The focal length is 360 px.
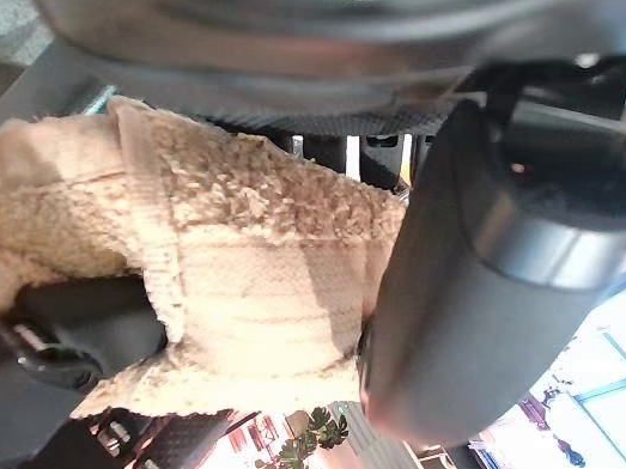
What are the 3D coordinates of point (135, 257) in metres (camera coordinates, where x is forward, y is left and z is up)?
(0.090, 0.042, -0.006)

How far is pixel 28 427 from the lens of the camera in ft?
0.265

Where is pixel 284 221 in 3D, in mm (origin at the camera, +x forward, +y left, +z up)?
(81, 6, 3)

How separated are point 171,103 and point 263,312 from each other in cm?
4.8

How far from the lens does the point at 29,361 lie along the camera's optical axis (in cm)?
8.1

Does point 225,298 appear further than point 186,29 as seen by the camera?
Yes

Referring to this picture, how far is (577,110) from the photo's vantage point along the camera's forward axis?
4.8cm

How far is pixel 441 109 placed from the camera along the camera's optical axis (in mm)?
61

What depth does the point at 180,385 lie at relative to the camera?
101 millimetres

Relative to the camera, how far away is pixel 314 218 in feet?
0.274

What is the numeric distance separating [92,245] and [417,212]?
76 millimetres

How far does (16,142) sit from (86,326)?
0.149ft

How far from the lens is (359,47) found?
4.9 cm

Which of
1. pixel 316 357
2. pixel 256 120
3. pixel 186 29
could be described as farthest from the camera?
pixel 316 357

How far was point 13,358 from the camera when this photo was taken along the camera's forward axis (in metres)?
0.079

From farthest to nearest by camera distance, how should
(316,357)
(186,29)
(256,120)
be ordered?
(316,357)
(256,120)
(186,29)

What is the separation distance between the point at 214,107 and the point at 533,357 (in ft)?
0.243

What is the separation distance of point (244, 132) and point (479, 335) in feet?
0.209

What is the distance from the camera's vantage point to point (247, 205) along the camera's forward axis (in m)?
0.080

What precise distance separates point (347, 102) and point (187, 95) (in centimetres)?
2.8

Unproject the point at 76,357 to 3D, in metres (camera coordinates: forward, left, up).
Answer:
(0.088, 0.054, -0.028)

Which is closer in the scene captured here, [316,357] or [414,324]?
[414,324]
